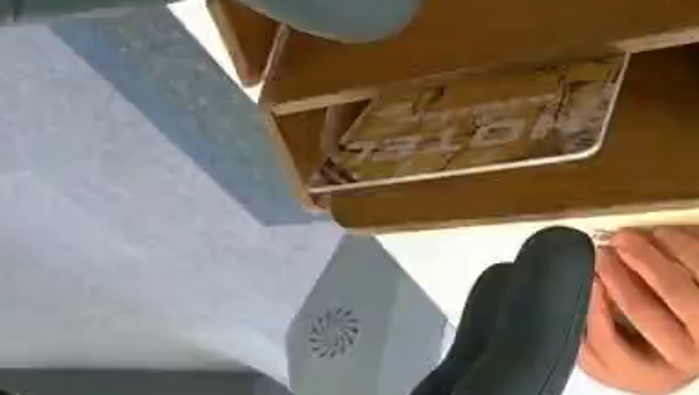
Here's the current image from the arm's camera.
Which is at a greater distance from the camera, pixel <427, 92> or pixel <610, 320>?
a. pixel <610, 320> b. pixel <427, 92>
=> a
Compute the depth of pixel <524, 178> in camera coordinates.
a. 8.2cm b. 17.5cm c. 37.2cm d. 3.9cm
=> b
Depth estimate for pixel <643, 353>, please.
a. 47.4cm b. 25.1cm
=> a
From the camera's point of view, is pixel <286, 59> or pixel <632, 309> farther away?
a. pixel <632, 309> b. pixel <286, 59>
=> a
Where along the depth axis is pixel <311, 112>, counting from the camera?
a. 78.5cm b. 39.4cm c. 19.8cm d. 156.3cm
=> c
